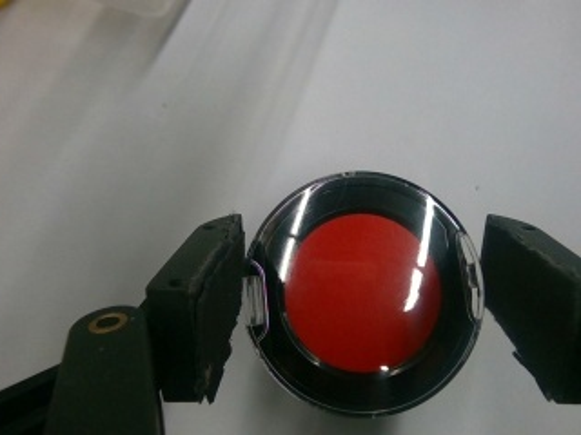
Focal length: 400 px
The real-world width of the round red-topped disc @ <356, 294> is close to 1.3 inches.
